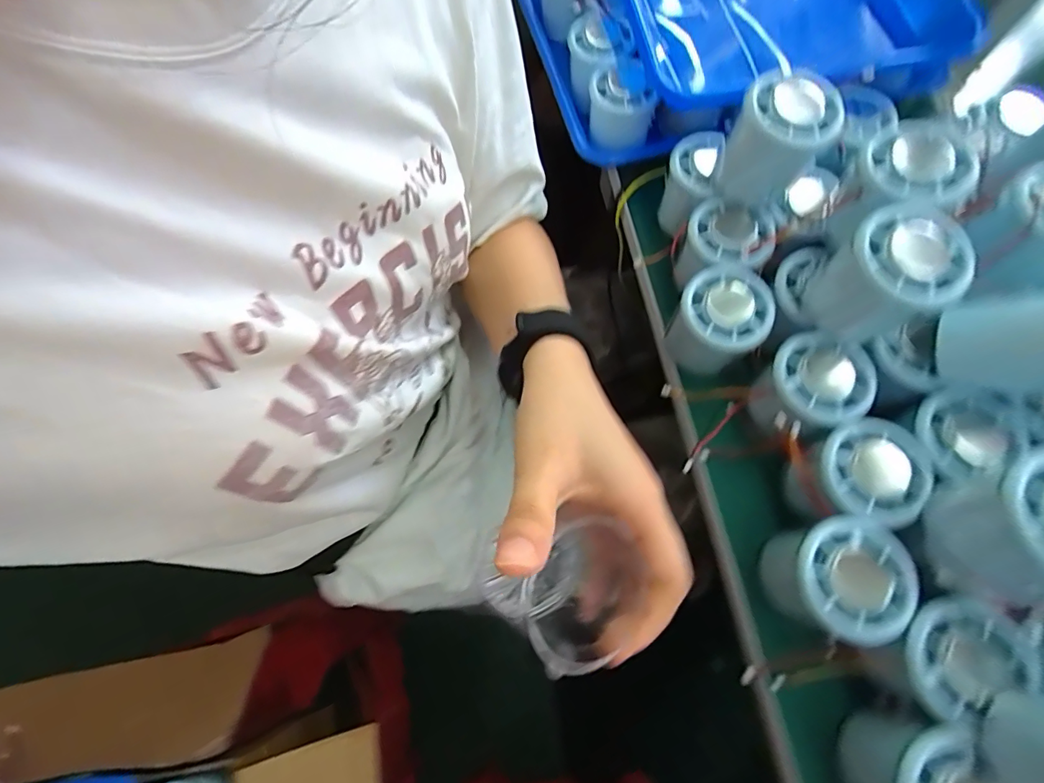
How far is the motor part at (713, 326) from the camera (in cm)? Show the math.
Edges: (671, 319), (775, 319)
Actual span ≈ 7.1 cm
Span in pixels = 775 - 671 = 104 px
Focal length ≈ 460 px
Distance from the camera = focal length · actual span / span in pixels = 460 · 7.1 / 104 = 31.4 cm
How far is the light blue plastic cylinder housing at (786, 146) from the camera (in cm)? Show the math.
Edges: (807, 70), (748, 206)
Actual span ≈ 9.5 cm
Span in pixels = √((807 - 748)² + (206 - 70)²) = 148 px
Distance from the camera = focal length · actual span / span in pixels = 460 · 9.5 / 148 = 29.5 cm
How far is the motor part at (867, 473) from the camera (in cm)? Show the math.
Edges: (783, 476), (934, 475)
Actual span ≈ 9.0 cm
Span in pixels = √((934 - 783)² + (476 - 475)²) = 151 px
Distance from the camera = focal length · actual span / span in pixels = 460 · 9.0 / 151 = 27.4 cm
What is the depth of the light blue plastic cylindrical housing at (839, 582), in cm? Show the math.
Edges: (760, 582), (919, 582)
Actual span ≈ 9.0 cm
Span in pixels = 919 - 760 = 159 px
Distance from the camera = focal length · actual span / span in pixels = 460 · 9.0 / 159 = 26.0 cm
